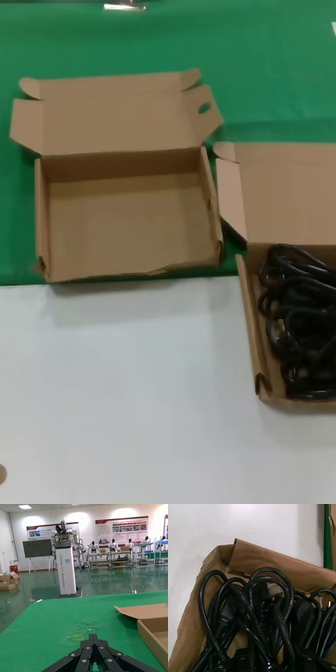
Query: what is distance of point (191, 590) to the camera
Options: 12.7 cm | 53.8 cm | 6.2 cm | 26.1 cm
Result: 26.1 cm
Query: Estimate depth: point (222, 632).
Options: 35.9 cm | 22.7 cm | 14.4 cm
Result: 22.7 cm
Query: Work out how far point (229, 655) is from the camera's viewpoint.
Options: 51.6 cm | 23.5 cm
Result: 23.5 cm
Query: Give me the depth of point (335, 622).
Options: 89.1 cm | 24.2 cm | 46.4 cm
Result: 24.2 cm
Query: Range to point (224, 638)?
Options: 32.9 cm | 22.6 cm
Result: 22.6 cm
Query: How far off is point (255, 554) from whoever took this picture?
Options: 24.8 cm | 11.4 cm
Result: 24.8 cm
